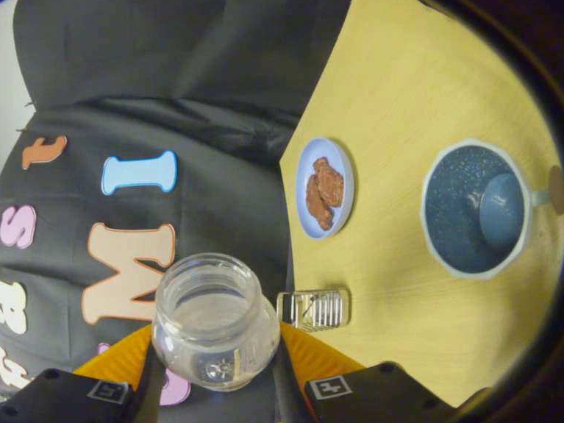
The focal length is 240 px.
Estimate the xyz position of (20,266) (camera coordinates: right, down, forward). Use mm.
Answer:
(-850, 196, 418)

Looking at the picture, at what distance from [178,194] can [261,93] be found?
0.604 m

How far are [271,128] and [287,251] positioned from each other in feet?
1.814

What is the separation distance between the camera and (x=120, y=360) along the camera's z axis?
70 mm

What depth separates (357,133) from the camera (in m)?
0.347

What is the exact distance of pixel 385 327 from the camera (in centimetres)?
25.1

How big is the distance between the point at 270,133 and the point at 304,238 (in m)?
0.569

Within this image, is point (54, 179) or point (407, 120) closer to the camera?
point (407, 120)

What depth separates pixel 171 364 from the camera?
8.4 cm

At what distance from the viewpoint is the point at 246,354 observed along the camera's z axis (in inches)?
3.63

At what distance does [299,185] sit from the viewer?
0.529 m

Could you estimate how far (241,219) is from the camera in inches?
28.20

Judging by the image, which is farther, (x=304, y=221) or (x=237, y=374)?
(x=304, y=221)

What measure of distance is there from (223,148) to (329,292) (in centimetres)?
68.1

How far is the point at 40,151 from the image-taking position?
63.2 cm

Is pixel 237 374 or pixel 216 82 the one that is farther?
pixel 216 82

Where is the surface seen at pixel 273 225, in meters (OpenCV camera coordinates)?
(-0.026, 0.048, 0.724)

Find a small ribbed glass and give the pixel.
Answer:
(315, 309)
